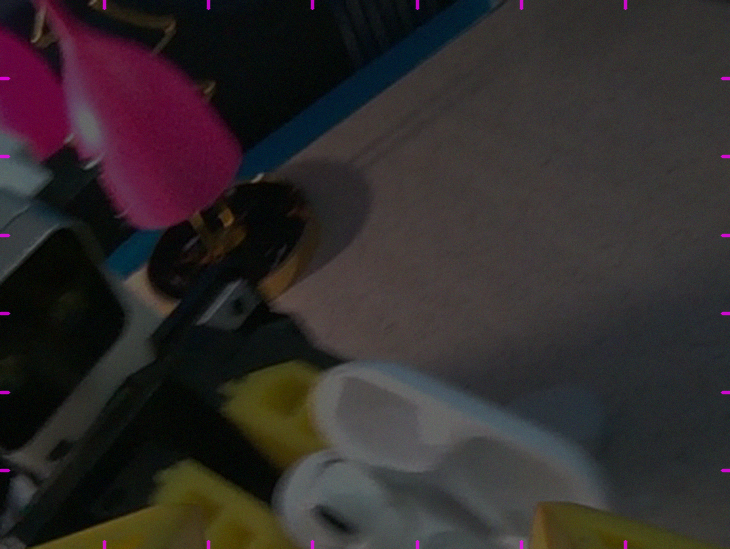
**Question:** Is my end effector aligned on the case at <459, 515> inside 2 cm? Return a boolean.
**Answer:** False

